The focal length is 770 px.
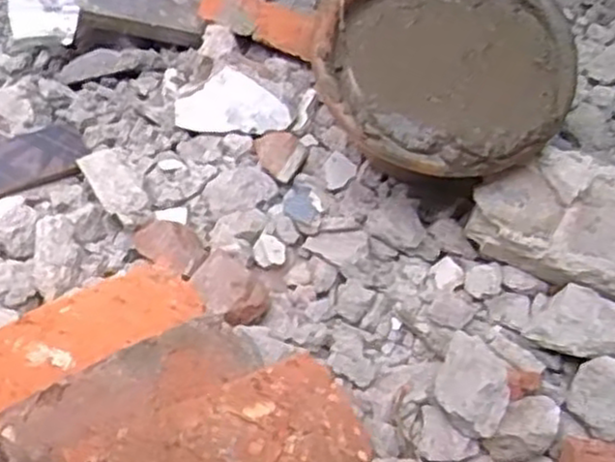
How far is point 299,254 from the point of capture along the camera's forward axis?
80.2 cm

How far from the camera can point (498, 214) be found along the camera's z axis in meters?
0.719

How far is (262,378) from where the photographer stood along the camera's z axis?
442 millimetres

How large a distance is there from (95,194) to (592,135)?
0.559 m

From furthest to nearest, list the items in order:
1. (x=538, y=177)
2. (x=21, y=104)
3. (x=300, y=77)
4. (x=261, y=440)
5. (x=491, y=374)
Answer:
(x=300, y=77) > (x=21, y=104) > (x=538, y=177) > (x=491, y=374) > (x=261, y=440)

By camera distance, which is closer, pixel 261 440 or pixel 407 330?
pixel 261 440

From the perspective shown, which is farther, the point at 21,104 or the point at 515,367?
the point at 21,104

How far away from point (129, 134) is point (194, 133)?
0.253 ft

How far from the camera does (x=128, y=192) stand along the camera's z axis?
80.4 cm

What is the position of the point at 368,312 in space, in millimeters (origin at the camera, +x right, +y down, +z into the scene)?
(61, 81, 765)

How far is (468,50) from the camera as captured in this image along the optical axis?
2.440 ft

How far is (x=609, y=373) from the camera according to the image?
648 millimetres

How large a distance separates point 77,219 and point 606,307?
541 millimetres

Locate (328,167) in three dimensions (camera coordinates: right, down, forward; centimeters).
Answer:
(2.4, -7.2, 86.8)

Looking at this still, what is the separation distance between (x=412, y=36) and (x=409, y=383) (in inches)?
13.38

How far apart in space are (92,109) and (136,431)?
1.886ft

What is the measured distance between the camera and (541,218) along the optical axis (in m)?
0.709

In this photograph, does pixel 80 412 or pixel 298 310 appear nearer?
pixel 80 412

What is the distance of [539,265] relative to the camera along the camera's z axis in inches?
28.52

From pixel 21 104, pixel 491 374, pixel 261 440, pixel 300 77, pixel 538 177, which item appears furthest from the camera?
pixel 300 77

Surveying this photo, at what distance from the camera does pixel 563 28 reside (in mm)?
719

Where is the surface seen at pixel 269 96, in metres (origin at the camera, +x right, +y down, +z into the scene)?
(-0.043, -0.151, 0.862)

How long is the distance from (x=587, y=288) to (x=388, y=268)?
0.194m
